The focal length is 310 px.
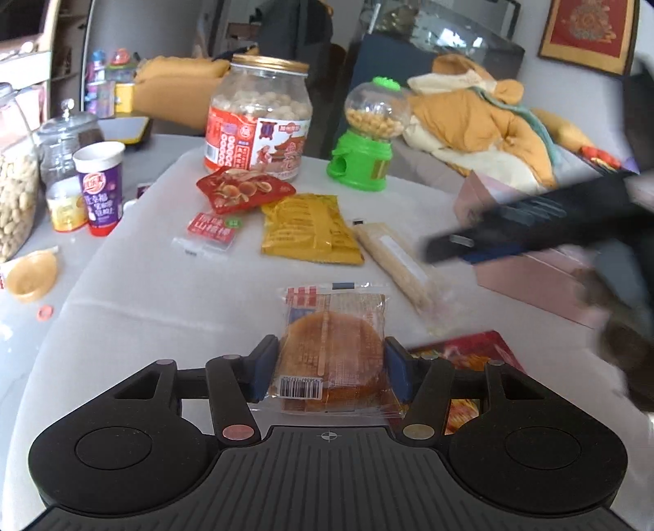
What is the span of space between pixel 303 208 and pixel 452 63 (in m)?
1.531

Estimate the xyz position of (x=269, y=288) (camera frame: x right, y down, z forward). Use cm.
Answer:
(-3.9, 1.3, 20.4)

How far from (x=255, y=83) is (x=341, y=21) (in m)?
4.515

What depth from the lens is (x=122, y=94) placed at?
2022mm

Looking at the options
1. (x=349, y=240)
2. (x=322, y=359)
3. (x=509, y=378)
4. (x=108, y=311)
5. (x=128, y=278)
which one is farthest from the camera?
(x=349, y=240)

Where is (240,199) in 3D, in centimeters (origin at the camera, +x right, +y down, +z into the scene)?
(-7.2, -5.9, 24.3)

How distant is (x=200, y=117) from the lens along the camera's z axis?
4.321 ft

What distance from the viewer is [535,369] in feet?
0.660

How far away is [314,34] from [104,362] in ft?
4.869

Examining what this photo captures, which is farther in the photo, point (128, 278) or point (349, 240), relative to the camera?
point (349, 240)

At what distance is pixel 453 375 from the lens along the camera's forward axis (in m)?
0.086

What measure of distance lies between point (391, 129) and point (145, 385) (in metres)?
0.368

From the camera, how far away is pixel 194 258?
0.207 m

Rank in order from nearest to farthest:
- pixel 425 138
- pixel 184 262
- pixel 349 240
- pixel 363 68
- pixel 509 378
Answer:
pixel 509 378
pixel 184 262
pixel 349 240
pixel 425 138
pixel 363 68

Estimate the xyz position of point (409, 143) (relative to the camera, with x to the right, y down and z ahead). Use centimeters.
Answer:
(31.6, -48.7, 108.3)

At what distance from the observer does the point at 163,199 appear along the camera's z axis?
0.849ft

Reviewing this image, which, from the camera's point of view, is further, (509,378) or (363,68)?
(363,68)

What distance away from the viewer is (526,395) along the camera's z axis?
0.070 meters

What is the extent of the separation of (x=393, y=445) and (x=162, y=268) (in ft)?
0.623

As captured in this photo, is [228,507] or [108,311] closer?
[228,507]

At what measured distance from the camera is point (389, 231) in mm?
277

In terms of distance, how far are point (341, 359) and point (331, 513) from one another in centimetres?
8.5

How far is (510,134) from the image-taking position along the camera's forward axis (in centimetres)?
99.4
